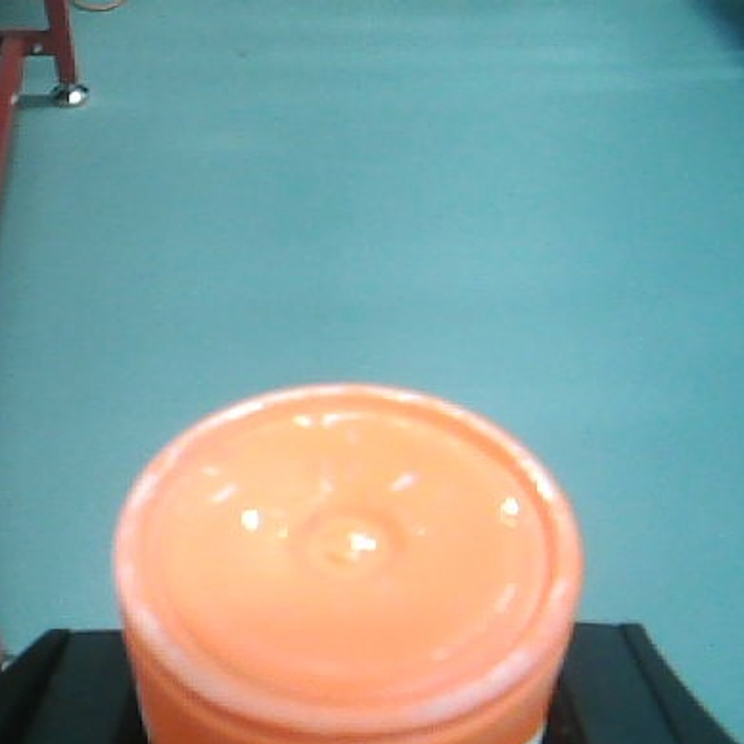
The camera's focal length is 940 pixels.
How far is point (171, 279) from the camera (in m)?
1.686
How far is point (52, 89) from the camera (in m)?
2.003
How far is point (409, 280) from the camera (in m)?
1.732
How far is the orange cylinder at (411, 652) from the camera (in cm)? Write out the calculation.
Actual span ~ 4.8 cm
Edges: (127, 652), (566, 652)
Span in the image = 566 - 127 = 439 px
Depth = focal length * actual span / span in the image = 940 * 4.8 / 439 = 10.3 cm
